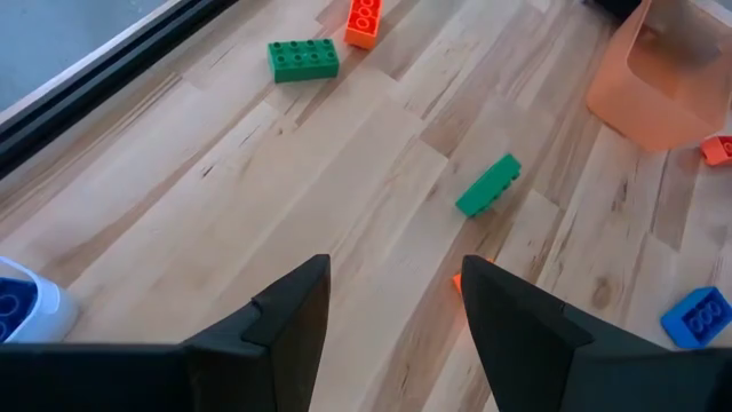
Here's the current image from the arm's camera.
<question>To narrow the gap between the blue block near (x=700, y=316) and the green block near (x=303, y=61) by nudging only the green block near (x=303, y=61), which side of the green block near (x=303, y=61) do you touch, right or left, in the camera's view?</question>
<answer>Left.</answer>
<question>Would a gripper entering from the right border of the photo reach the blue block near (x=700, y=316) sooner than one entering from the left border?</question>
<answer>Yes.</answer>
